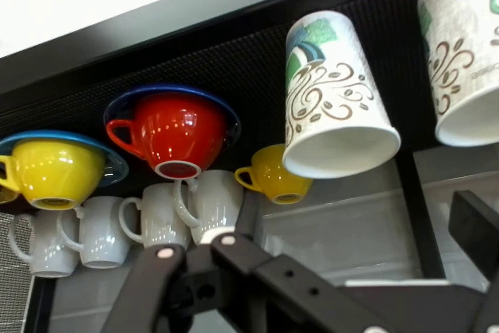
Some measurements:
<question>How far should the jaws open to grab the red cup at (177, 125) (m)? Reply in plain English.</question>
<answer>In reality, the red cup at (177, 125) is 0.091 meters wide.</answer>
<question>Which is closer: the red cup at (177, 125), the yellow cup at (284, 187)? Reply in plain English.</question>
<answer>Comparing the red cup at (177, 125) with the yellow cup at (284, 187), the nearer to the camera is the red cup.</answer>
